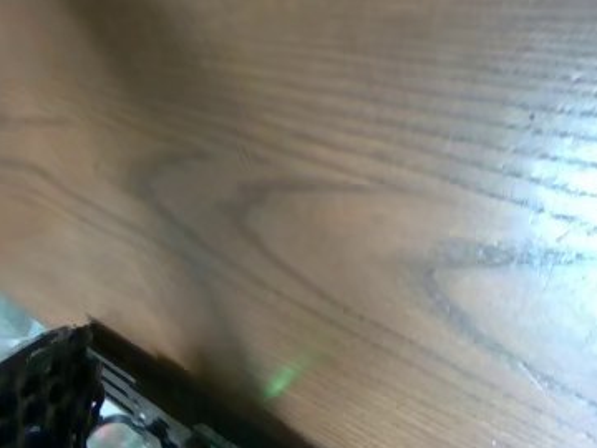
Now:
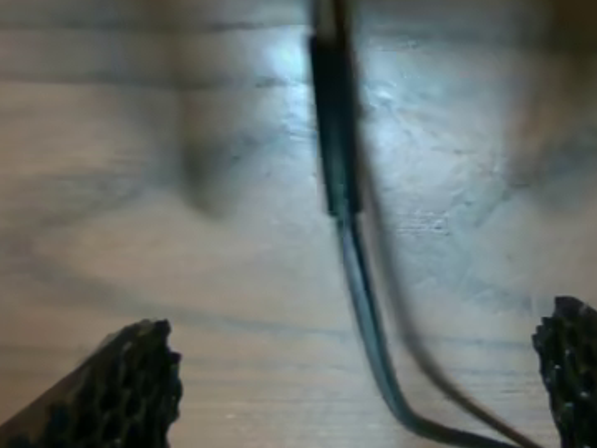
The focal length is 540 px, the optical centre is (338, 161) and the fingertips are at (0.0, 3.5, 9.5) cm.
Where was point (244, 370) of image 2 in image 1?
[517, 406]
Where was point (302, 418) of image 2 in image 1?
out of view
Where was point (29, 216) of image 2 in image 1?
[441, 257]
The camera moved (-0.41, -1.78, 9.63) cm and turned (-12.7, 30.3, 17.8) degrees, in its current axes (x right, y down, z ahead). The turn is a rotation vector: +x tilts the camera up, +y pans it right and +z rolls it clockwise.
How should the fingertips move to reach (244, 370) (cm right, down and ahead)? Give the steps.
In image 1: (517, 406)
Lens distortion: small
Without the rotation = (517, 406) rotated by (12.7, -30.3, -17.8) degrees = (267, 248)
Shift in y = 248 − 370 = -122 px
Pixels from centre = 248 − 161 = 87 px
Depth = (focal length × move down − pixels from centre × move ahead) ÷ shift = (540 × (-1.78) − 87 × 9.63) ÷ (-122) = (-961.2 − 837.81) ÷ (-122) = -1799.01 ÷ (-122) = 14.7 cm
Right of the camera = (x − centre x) × depth ÷ focal length = (244 − 338) × 14.7 ÷ 540 = -2.6 cm
Down from the camera = (y − centre y) × depth ÷ focal length = (370 − 161) × 14.7 ÷ 540 = 5.7 cm
From the fingertips = (right, down, depth) − fingertips = (-2.6, 5.7, 14.7) − (0.0, 3.5, 9.5) = (-2.6, 2.2, 5.2) cm
Between the fingers? no
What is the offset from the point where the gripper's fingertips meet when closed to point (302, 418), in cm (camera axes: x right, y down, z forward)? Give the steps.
In image 1: out of view, so can't triangulate
Depth by eye ≈ 16.1 cm
Right of the camera = (x − centre x) × depth ÷ focal length = (302 − 338) × 16.1 ÷ 540 = -1.1 cm
Down from the camera = (y − centre y) × depth ÷ focal length = (418 − 161) × 16.1 ÷ 540 = 7.7 cm
From the fingertips = (right, down, depth) − fingertips = (-1.1, 7.7, 16.1) − (0.0, 3.5, 9.5) = (-1.1, 4.2, 6.6) cm
Between the fingers? no
